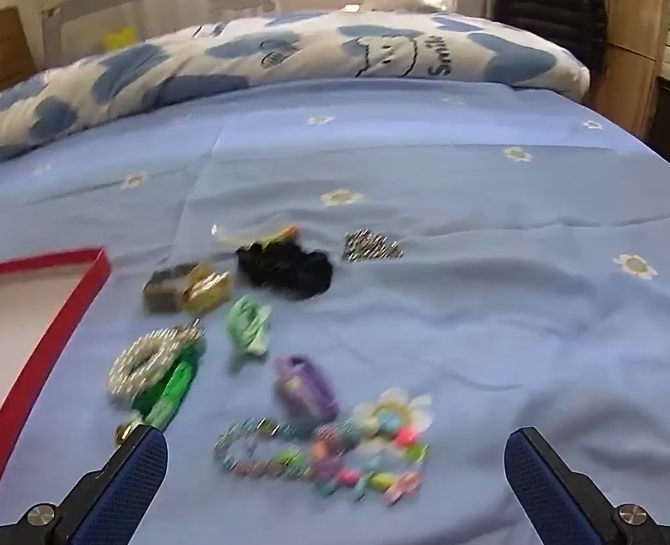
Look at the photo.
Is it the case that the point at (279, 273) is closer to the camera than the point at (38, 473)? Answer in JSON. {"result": false}
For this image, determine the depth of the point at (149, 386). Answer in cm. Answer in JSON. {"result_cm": 24.3}
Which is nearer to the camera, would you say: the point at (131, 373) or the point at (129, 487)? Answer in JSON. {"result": "point at (129, 487)"}
